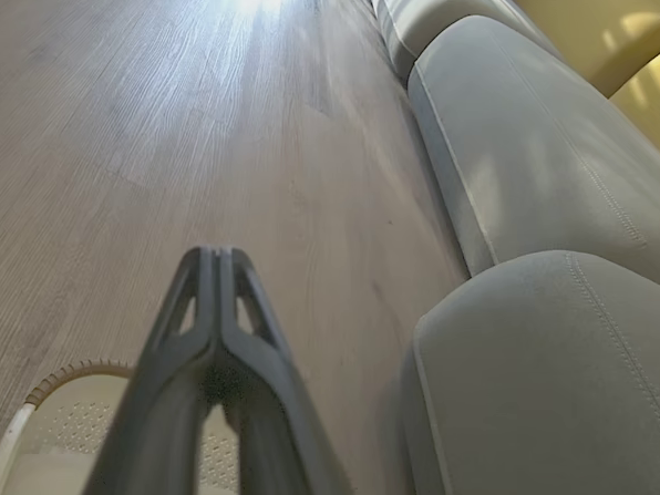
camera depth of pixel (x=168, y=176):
84.5 cm.
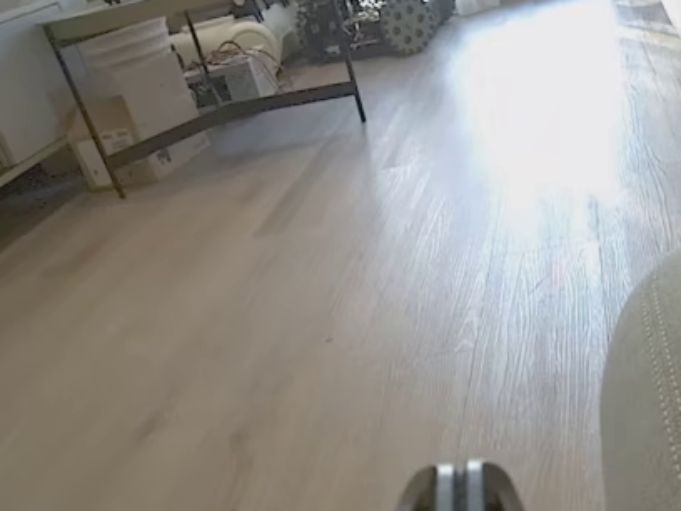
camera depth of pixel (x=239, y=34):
312.7 cm.
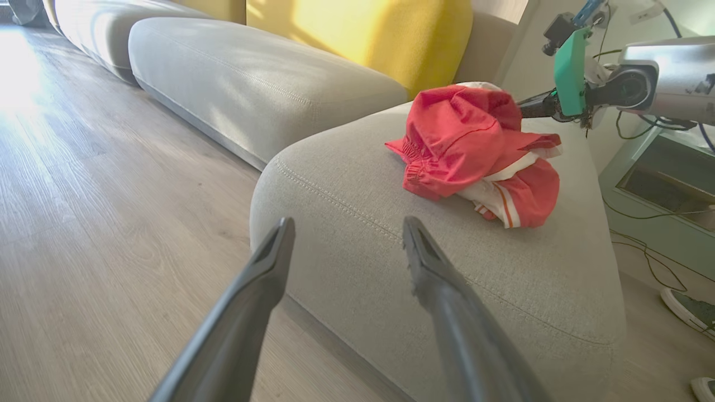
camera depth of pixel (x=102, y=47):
123.2 cm.
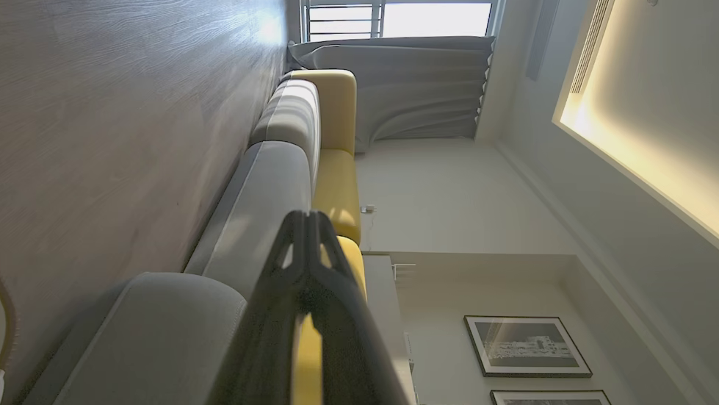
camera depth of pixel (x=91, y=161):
65.0 cm.
